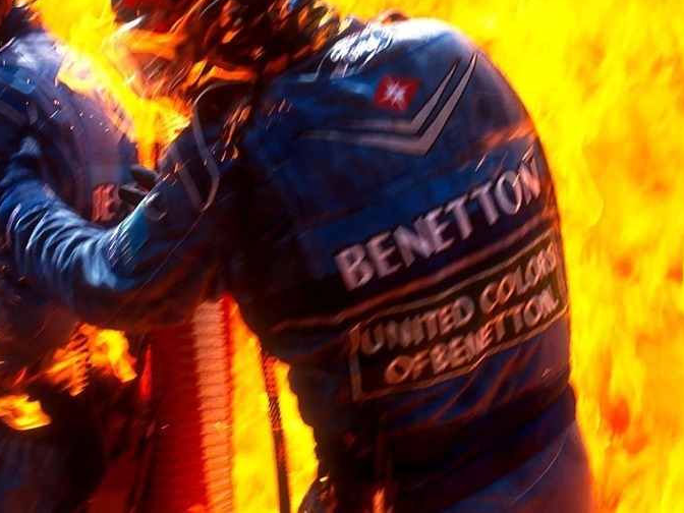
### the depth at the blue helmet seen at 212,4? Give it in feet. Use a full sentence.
Seen from the camera, the blue helmet seen at 212,4 lies at a depth of 6.6 ft.

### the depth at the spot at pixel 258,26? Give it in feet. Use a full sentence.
Seen from the camera, the spot at pixel 258,26 lies at a depth of 6.6 ft.

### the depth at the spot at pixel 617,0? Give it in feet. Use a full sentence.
Seen from the camera, the spot at pixel 617,0 lies at a depth of 8.8 ft.

